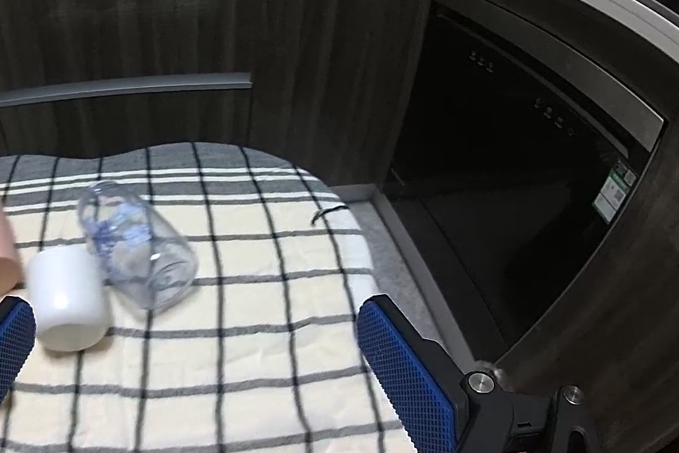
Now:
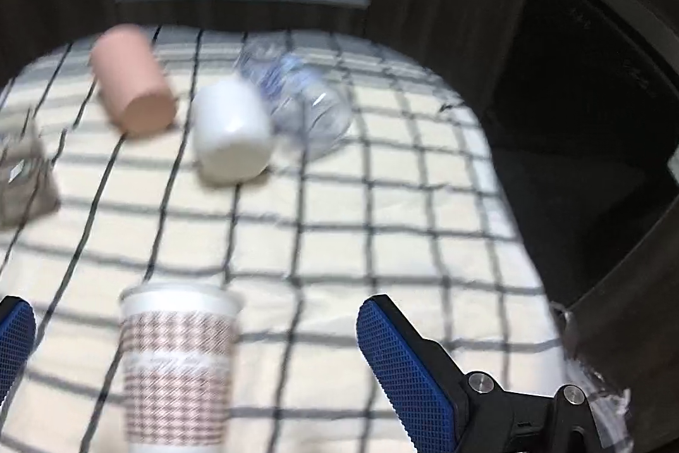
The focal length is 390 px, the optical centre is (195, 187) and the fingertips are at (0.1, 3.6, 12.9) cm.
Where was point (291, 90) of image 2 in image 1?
[125, 247]
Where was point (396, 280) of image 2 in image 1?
[251, 444]
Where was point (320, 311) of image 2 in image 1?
out of view
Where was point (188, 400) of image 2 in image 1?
out of view
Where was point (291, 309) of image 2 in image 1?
out of view
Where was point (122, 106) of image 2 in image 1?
out of view
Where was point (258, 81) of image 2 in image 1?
[96, 236]
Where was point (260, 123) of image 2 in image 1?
[90, 296]
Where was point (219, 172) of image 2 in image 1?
[56, 346]
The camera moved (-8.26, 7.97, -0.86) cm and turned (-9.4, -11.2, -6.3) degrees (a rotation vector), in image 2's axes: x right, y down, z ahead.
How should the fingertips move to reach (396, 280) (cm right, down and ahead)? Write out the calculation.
In image 1: (251, 444)
Lens distortion: too large to triangulate
Depth ≈ 25.9 cm
Right of the camera ≈ 15.0 cm
Down from the camera ≈ 7.0 cm
From the fingertips = (right, down, depth) − fingertips = (15.0, 7.0, 25.9) − (0.1, 3.6, 12.9) = (14.9, 3.4, 13.0) cm
If I closed now, would that point be between the fingertips? no
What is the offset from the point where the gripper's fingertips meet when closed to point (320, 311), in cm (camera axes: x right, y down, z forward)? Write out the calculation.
In image 1: out of view, so can't triangulate
Depth ≈ 25.0 cm
Right of the camera ≈ 8.6 cm
Down from the camera ≈ 8.6 cm
From the fingertips = (right, down, depth) − fingertips = (8.6, 8.6, 25.0) − (0.1, 3.6, 12.9) = (8.5, 5.0, 12.1) cm
If I closed now, would that point be between the fingertips? no
